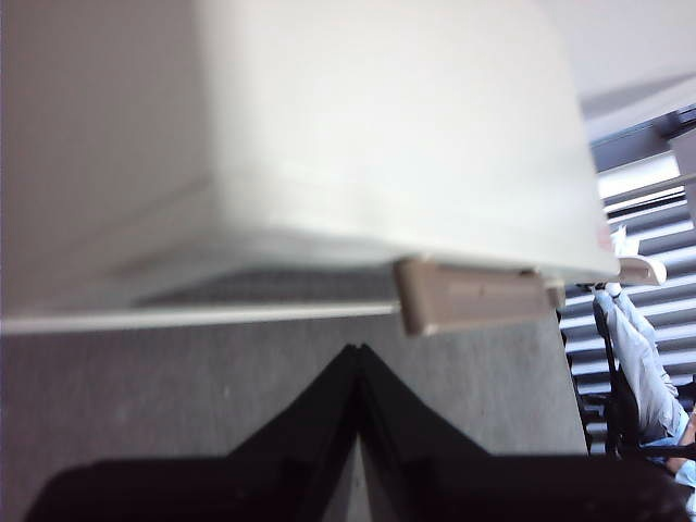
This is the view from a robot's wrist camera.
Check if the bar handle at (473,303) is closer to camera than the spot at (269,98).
no
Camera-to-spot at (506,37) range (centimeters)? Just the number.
27.3
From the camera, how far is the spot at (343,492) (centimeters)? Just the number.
10.2
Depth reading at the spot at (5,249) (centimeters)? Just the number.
15.7
